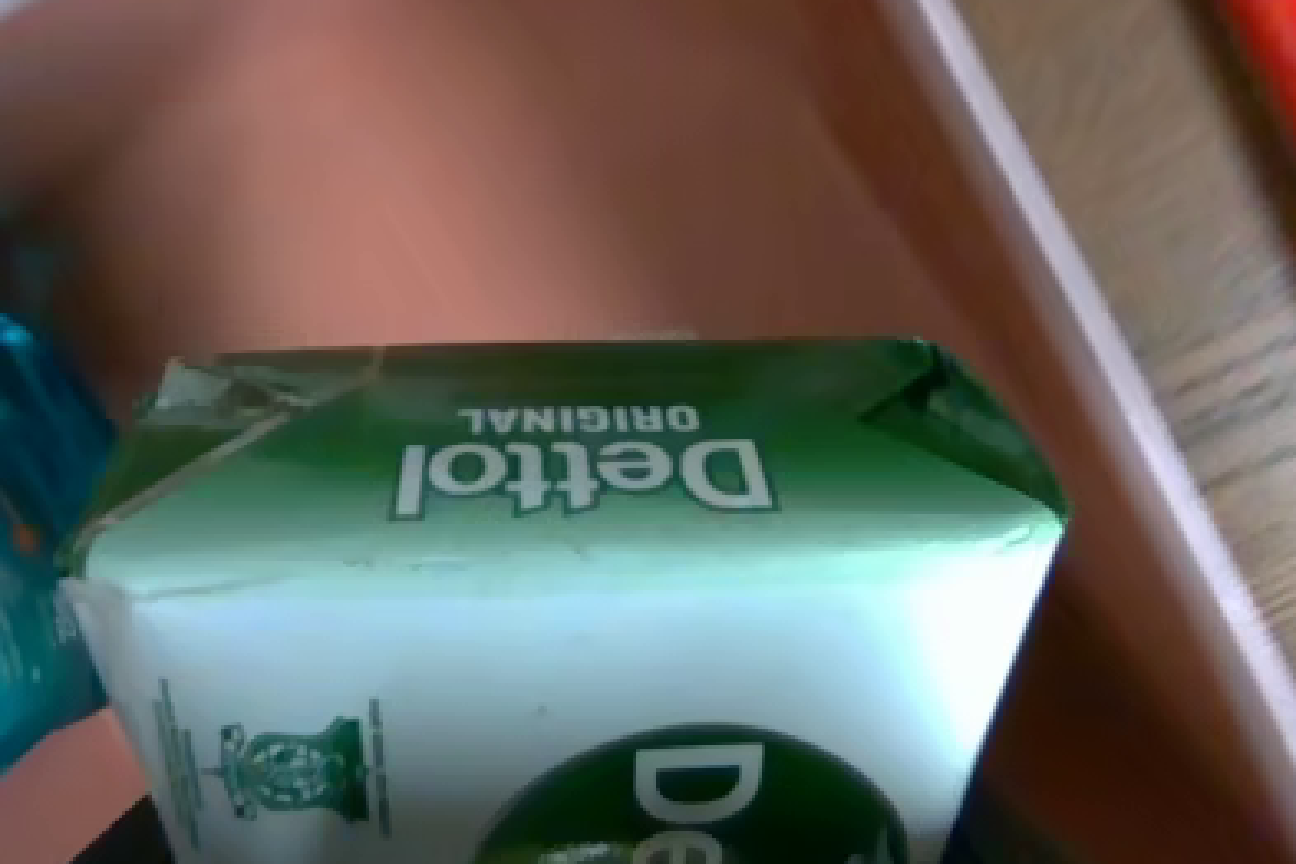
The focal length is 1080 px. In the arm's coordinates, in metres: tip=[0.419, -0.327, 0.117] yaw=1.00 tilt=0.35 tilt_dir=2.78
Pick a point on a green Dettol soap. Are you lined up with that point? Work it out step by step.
Green Dettol soap: at (555, 611)
Spot straight below the gripper: (573, 760)
Offset right in the image ≈ 0.002 m
Offset up in the image ≈ 0.026 m
Image right, in the arm's axes = (cos(yaw), sin(yaw)) = (cos(1.00), sin(1.00)) = (0.540, 0.841)
Image up, in the arm's axes = (-sin(yaw), cos(yaw)) = (-0.841, 0.540)
Move = offset right × image right + offset up × image up = 0.002 × (0.540, 0.841) + 0.026 × (-0.841, 0.540) = (-0.021, 0.016) m
Target = tip + move = (0.419, -0.327) + (-0.021, 0.016) = (0.398, -0.311) m
Length of the move = √((-0.021)² + 0.016²) = 0.026 m
Lined up (within 0.02 m)? 0.026 ≥ 0.02, so no
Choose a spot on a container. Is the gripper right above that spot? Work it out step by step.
Container: at (417, 64)
Spot straight below the gripper: (573, 760)
Offset right in the image ≈ -0.041 m
Offset up in the image ≈ 0.081 m
Image right, in the arm's axes = (cos(yaw), sin(yaw)) = (cos(1.00), sin(1.00)) = (0.540, 0.841)
Image up, in the arm's axes = (-sin(yaw), cos(yaw)) = (-0.841, 0.540)
Move = offset right × image right + offset up × image up = -0.041 × (0.540, 0.841) + 0.081 × (-0.841, 0.540) = (-0.090, 0.009) m
Target = tip + move = (0.419, -0.327) + (-0.090, 0.009) = (0.329, -0.318) m
Length of the move = √((-0.090)² + 0.009²) = 0.090 m
Lined up (within 0.02 m)? 0.090 ≥ 0.02, so no
